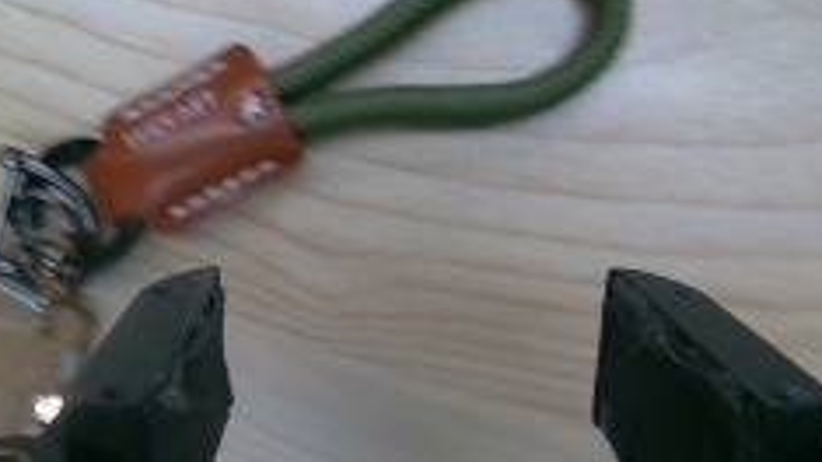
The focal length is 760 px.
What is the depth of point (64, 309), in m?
0.151
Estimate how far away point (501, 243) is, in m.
0.149
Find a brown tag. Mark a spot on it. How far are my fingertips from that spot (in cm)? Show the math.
Where the fingertips would meet: at (411, 327), depth: about 11.2 cm
Brown tag: at (197, 141), depth: about 13.7 cm
Forward = object depth - fingertip depth = 13.7 - 11.2 = 2.5 cm
Right of the fingertips: about -3.6 cm
Down from the fingertips: about -3.2 cm
Straight-line distance = sqrt(forward^2 + right^2 + down^2) = sqrt(2.5^2 + (-3.6)^2 + (-3.2)^2) = 5.4 cm
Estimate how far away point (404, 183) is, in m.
0.148
